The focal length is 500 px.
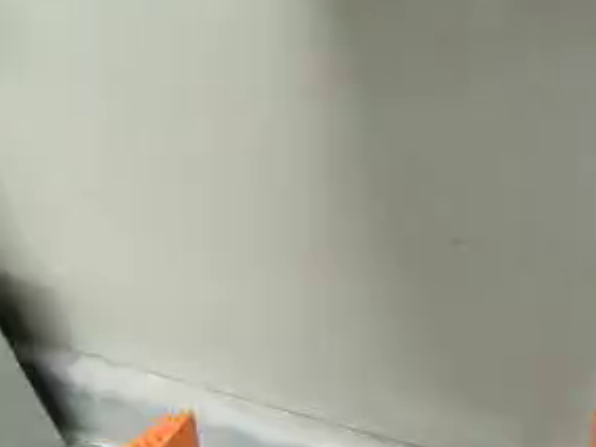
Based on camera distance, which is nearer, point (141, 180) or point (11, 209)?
point (141, 180)

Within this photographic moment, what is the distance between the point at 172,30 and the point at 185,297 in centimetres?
21.0

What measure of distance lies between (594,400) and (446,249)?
0.151 m

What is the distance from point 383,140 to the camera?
306 mm

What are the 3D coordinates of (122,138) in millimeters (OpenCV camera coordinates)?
(-123, -57, 405)

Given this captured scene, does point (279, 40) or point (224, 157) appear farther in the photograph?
point (224, 157)

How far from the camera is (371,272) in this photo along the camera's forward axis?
13.71 inches

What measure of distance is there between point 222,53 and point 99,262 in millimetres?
239

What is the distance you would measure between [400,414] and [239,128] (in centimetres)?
25.3

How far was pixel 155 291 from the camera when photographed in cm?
46.5

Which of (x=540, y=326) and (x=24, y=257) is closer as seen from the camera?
(x=540, y=326)

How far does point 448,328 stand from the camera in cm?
33.6

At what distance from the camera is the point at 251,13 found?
317 mm

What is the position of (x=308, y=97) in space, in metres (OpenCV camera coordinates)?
(0.008, -0.074, 0.319)

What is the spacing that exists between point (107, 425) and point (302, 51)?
0.444 meters

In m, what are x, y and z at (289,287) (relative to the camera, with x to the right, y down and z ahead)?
(-0.006, 0.050, 0.390)

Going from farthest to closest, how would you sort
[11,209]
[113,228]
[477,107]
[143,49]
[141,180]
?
1. [11,209]
2. [113,228]
3. [141,180]
4. [143,49]
5. [477,107]

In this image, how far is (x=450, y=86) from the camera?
27.5 cm

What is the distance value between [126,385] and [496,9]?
0.469m

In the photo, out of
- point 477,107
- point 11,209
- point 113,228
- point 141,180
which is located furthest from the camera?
point 11,209

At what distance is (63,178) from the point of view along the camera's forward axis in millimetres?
452

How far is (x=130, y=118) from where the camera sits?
393 mm

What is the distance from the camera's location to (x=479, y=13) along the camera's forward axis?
0.256m
